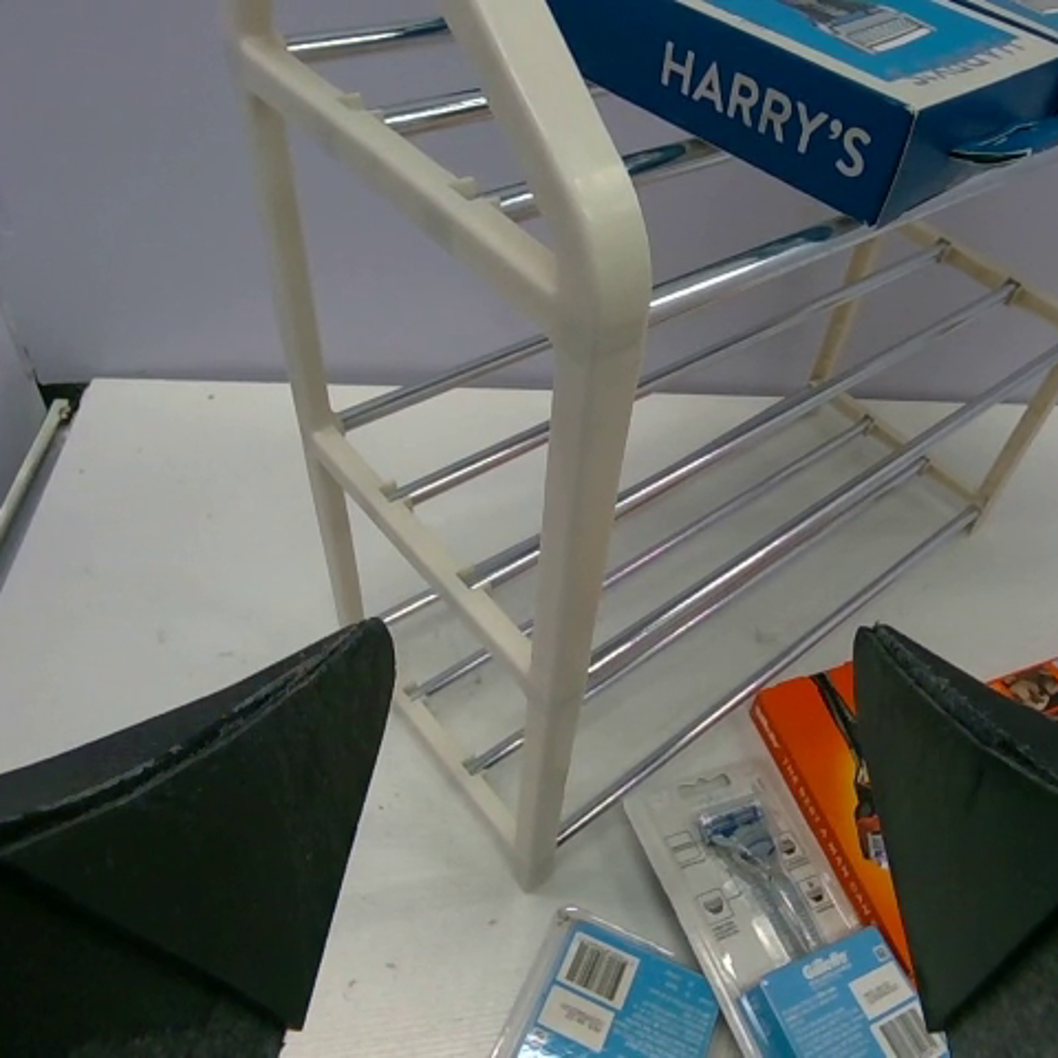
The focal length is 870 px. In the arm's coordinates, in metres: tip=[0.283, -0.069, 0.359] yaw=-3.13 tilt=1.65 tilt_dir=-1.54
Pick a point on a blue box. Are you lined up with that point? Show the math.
Blue box: at (867, 104)
Where the gripper would land if lowered vertically: below the image
Error right in the image ≈ 0.052 m
Error up in the image ≈ 0.149 m
Image right, in the arm's axes = (cos(yaw), sin(yaw)) = (cos(-3.13), sin(-3.13)) = (-1.000, -0.012)
Image up, in the arm's axes = (-sin(yaw), cos(yaw)) = (0.012, -1.000)
Move = error right · image right + error up · image up = 0.052 · (-1.000, -0.012) + 0.149 · (0.012, -1.000) = (-0.050, -0.150) m
Goal = tip + move = (0.283, -0.069) + (-0.050, -0.150) = (0.233, -0.219) m
Distance to move = √((-0.050)² + (-0.150)²) = 0.158 m
Lined up (within 0.02 m)? 0.158 ≥ 0.02, so no
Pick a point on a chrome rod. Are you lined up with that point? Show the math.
Chrome rod: at (739, 695)
Where the gripper would land if lowered vertically: below the image
Error right in the image ≈ 0.108 m
Error up in the image ≈ 0.223 m
Image right, in the arm's axes = (cos(yaw), sin(yaw)) = (cos(-3.13), sin(-3.13)) = (-1.000, -0.012)
Image up, in the arm's axes = (-sin(yaw), cos(yaw)) = (0.012, -1.000)
Move = error right · image right + error up · image up = 0.108 · (-1.000, -0.012) + 0.223 · (0.012, -1.000) = (-0.105, -0.224) m
Goal = tip + move = (0.283, -0.069) + (-0.105, -0.224) = (0.178, -0.293) m
Distance to move = √((-0.105)² + (-0.224)²) = 0.247 m
Lined up (within 0.02 m)? 0.247 ≥ 0.02, so no
